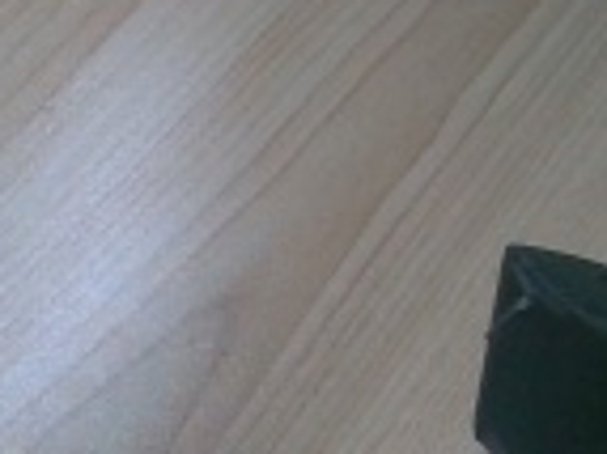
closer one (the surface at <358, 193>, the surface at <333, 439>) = surface at <333, 439>
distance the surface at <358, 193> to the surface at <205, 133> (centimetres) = 3
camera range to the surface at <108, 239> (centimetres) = 17
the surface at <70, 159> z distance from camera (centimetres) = 18
